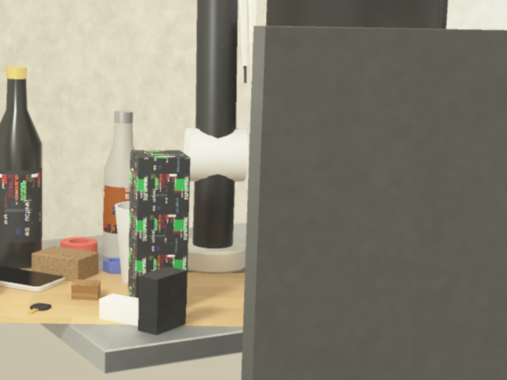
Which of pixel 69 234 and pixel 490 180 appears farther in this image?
pixel 69 234

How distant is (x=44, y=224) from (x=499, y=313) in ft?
12.60

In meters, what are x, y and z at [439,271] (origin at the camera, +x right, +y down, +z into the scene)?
(0.183, 0.081, 1.108)

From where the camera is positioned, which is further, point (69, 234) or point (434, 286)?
point (69, 234)

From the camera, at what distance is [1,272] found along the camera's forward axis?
1.64 metres

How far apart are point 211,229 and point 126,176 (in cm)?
16.4

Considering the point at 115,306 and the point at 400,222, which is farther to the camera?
the point at 115,306

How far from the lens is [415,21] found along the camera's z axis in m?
1.63

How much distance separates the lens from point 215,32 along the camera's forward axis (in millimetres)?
1681

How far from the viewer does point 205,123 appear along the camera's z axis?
1.69 metres

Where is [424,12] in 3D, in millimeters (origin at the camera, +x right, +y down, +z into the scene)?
(244, -254, 1604)

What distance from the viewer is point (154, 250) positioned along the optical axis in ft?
4.90

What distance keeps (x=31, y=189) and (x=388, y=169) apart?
781 mm

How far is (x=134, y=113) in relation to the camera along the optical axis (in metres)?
4.47

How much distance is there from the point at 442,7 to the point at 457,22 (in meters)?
2.18

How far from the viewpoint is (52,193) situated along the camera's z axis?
4774 mm

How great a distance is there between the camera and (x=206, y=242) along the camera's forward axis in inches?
67.56
